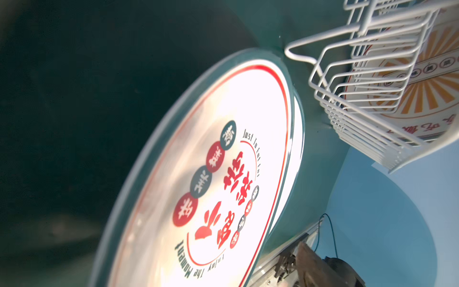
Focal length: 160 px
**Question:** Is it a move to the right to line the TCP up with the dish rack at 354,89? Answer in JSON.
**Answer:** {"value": true}

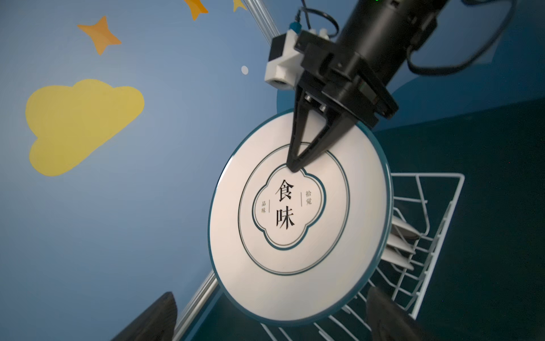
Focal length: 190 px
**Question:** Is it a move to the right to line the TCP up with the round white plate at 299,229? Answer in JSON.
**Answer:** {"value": true}

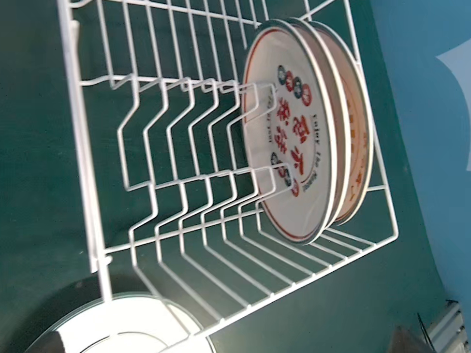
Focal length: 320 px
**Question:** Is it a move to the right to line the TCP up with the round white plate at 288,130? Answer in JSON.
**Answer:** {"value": true}

